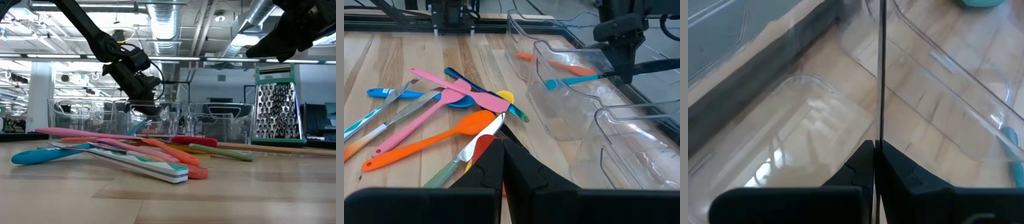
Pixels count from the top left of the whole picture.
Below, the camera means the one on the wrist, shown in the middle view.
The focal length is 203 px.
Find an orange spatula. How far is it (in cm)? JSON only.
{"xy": [434, 138], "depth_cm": 30.8}
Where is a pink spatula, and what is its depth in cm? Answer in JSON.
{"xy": [455, 92], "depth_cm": 37.7}
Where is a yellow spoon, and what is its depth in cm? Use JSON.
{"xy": [504, 95], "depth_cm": 39.8}
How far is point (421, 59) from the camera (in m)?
0.484
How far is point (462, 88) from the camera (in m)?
0.384
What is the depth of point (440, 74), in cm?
44.8
